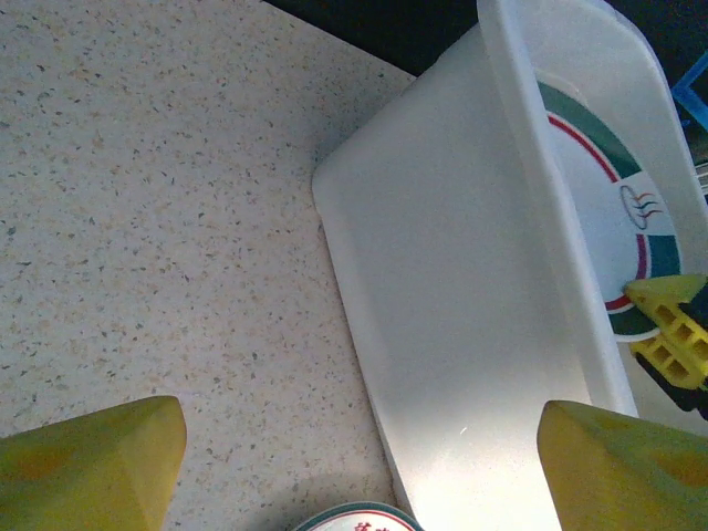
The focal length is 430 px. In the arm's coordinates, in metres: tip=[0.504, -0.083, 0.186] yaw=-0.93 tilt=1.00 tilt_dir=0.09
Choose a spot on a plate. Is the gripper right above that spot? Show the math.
Plate: pixel (623, 212)
Where the gripper would land: (151, 412)
Offset right in the picture ≈ 0.288 m
Offset up in the picture ≈ 0.150 m
Picture right, in the arm's axes = (cos(yaw), sin(yaw)) = (cos(-0.93), sin(-0.93)) = (0.598, -0.802)
Picture up, in the arm's axes = (-sin(yaw), cos(yaw)) = (0.802, 0.598)
Move = offset right × picture right + offset up × picture up = 0.288 × (0.598, -0.802) + 0.150 × (0.802, 0.598) = (0.293, -0.141) m
Goal = tip + move = (0.504, -0.083) + (0.293, -0.141) = (0.797, -0.224) m
Length of the move = √(0.293² + (-0.141)²) = 0.325 m
Lined up (within 0.02 m)? 0.325 ≥ 0.02, so no
